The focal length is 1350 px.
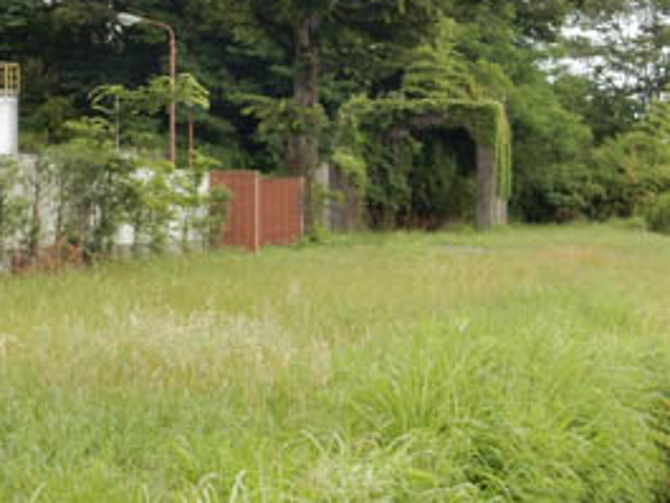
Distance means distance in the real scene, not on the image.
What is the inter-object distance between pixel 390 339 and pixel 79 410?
287 cm

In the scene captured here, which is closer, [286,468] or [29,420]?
[286,468]

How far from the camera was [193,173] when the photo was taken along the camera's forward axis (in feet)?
83.3

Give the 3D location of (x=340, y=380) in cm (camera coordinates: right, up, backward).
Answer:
(2, -67, -711)

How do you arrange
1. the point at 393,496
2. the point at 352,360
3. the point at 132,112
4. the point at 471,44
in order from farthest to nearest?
the point at 471,44 > the point at 132,112 > the point at 352,360 > the point at 393,496

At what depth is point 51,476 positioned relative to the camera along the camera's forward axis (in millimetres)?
4958

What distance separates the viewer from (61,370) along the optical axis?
25.6ft

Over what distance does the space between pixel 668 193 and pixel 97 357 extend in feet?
144

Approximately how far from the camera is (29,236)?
791 inches

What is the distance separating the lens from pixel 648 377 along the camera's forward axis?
8.19 metres

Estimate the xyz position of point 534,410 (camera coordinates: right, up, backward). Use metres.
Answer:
(0.88, -0.71, -6.26)

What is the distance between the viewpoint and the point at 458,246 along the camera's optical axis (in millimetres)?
31731

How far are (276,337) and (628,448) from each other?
10.8 ft

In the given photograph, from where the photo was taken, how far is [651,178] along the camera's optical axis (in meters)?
51.3

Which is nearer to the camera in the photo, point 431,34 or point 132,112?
point 132,112

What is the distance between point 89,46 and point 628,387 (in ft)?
126

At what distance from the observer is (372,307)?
12438mm

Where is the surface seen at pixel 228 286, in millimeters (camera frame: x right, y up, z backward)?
(-1224, -409, -15557)

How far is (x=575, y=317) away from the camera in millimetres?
10686

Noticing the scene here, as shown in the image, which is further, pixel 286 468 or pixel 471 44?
pixel 471 44

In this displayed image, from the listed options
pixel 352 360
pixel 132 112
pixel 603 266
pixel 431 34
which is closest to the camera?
pixel 352 360

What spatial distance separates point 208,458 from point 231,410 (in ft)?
4.55

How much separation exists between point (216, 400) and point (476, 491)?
83.3 inches
